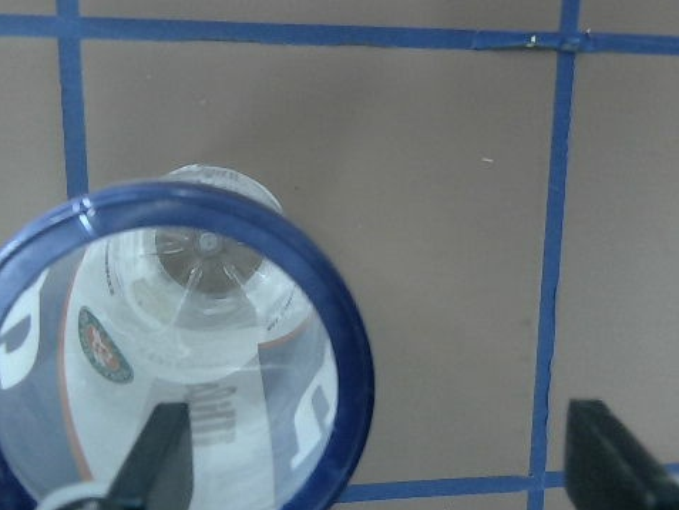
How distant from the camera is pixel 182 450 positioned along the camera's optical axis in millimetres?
141

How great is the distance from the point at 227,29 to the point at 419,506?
26.9 centimetres

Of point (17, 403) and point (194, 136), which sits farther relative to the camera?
point (194, 136)

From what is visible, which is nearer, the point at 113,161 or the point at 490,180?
the point at 113,161

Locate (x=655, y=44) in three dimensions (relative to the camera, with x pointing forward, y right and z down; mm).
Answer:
(348, 164, -109)

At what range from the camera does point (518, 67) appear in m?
0.338

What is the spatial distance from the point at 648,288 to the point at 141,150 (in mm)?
277

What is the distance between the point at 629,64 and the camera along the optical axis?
34.7 cm

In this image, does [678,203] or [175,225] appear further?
[678,203]

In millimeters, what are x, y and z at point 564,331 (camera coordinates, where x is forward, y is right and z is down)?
(364, 122, 42)

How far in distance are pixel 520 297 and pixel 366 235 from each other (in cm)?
9.1

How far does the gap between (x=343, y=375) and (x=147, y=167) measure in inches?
6.79

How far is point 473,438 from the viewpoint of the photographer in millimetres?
366

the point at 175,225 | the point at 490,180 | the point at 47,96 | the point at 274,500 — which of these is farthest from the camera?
the point at 490,180

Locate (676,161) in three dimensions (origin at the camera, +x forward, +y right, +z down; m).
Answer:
(0.359, 0.181, -0.050)

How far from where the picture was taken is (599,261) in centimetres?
36.1

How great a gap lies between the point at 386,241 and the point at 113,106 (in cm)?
14.8

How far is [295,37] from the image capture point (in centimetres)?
31.9

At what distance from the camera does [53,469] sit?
196mm

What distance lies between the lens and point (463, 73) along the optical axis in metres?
0.334

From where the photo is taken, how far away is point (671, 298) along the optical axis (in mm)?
371

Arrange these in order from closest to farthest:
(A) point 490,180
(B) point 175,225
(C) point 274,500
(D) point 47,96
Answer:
(B) point 175,225 → (C) point 274,500 → (D) point 47,96 → (A) point 490,180

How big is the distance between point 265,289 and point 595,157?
18.6cm
